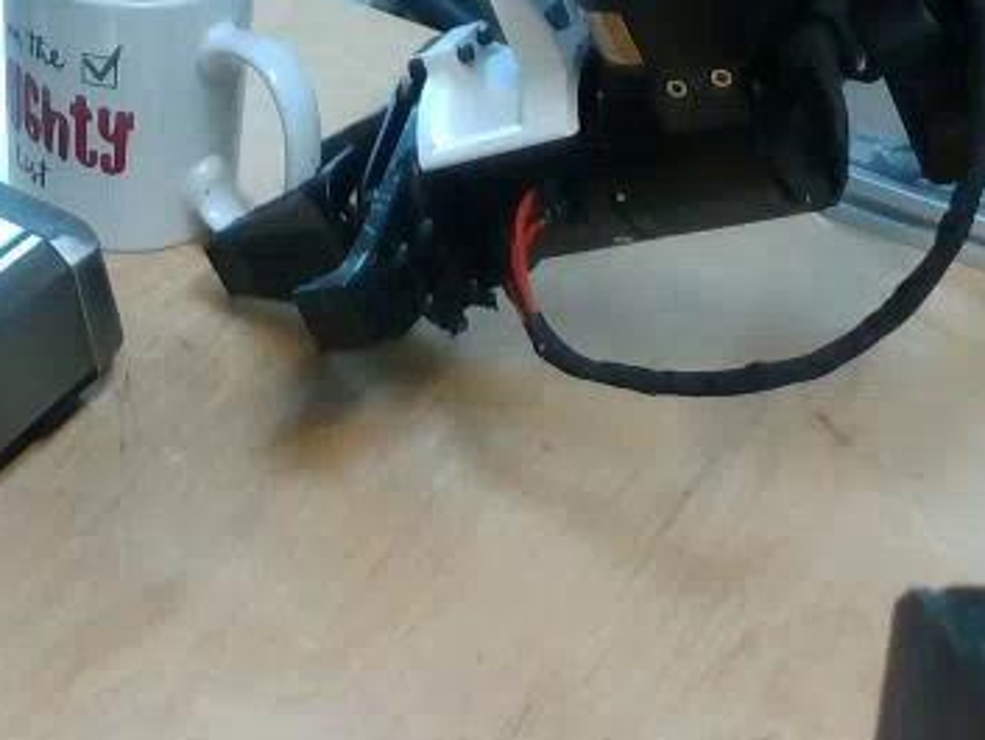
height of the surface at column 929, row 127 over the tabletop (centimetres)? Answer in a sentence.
Measured up from the tabletop, the surface at column 929, row 127 is at 13.2 centimetres.
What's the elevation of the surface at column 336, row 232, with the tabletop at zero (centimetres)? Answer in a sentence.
Measured up from the tabletop, the surface at column 336, row 232 is at 5.6 centimetres.
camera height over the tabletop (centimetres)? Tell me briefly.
The lens's height over the tabletop is 33.7 centimetres.
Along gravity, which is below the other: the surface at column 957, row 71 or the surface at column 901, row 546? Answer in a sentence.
Of the surface at column 957, row 71 and the surface at column 901, row 546, the surface at column 901, row 546 is lower.
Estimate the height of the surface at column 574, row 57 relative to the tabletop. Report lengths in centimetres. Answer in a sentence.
The surface at column 574, row 57 is 12.9 centimetres above the tabletop.
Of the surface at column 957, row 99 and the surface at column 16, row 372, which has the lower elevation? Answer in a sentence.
Of the surface at column 957, row 99 and the surface at column 16, row 372, the surface at column 16, row 372 is lower.
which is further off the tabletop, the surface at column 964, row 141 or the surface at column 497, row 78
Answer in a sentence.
Of the surface at column 964, row 141 and the surface at column 497, row 78, the surface at column 964, row 141 is higher.
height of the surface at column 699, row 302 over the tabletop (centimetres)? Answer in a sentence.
Measured up from the tabletop, the surface at column 699, row 302 is at 0.0 centimetres.
